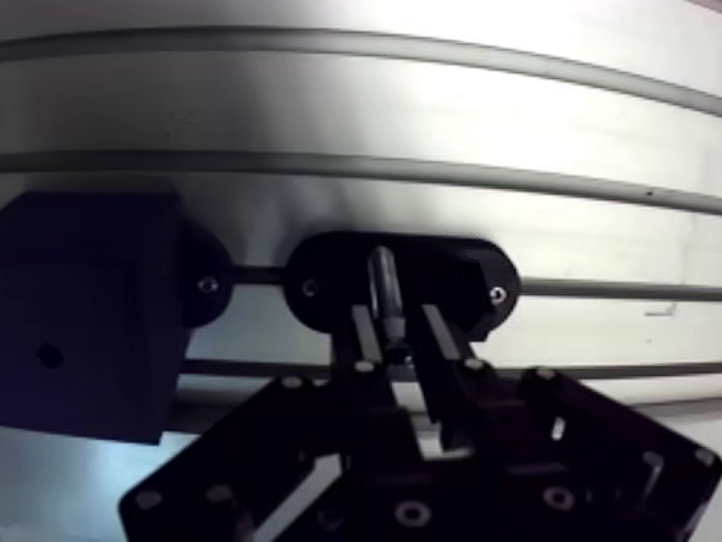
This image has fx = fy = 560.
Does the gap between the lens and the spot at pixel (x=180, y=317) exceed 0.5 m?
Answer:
nope
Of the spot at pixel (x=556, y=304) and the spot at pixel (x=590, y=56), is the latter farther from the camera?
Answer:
nope
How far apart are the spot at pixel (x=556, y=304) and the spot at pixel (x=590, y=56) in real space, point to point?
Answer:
roughly 0.12 m
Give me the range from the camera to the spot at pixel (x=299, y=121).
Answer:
roughly 0.21 m
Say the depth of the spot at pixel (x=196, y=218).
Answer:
roughly 0.22 m
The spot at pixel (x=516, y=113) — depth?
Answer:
roughly 0.22 m
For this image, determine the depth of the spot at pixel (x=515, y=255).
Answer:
roughly 0.24 m
